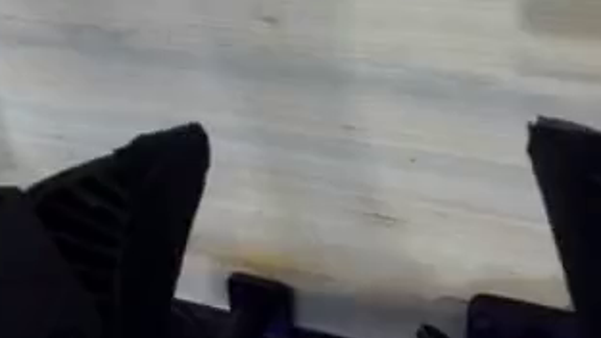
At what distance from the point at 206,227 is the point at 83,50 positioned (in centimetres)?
14.2

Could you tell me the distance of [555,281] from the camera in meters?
0.41

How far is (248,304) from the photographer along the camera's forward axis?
0.51 meters

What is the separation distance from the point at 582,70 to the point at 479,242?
128 mm

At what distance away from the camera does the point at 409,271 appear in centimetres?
44.5

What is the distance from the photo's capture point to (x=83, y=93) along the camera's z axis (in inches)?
18.22

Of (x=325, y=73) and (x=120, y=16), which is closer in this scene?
(x=325, y=73)

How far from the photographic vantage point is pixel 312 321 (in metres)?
0.51

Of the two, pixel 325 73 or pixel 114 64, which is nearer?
pixel 325 73

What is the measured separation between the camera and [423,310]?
461 millimetres

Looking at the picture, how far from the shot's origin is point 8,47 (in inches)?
18.28

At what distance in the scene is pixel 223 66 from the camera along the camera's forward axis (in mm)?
408

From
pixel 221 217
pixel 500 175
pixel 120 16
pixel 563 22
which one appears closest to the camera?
pixel 563 22

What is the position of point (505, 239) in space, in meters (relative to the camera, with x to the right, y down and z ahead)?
(0.118, 0.040, 0.403)

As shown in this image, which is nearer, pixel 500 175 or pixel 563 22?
pixel 563 22

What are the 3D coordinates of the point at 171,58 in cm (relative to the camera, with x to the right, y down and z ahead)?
(-7.6, -6.6, 41.9)

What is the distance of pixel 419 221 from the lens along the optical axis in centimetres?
41.9

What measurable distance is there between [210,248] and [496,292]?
19.6 centimetres

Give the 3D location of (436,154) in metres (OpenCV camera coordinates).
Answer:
(0.076, -0.008, 0.388)

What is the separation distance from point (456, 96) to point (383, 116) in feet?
0.14

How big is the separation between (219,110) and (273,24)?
7.4 cm

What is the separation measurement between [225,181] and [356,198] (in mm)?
88

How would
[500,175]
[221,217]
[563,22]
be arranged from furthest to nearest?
[221,217], [500,175], [563,22]
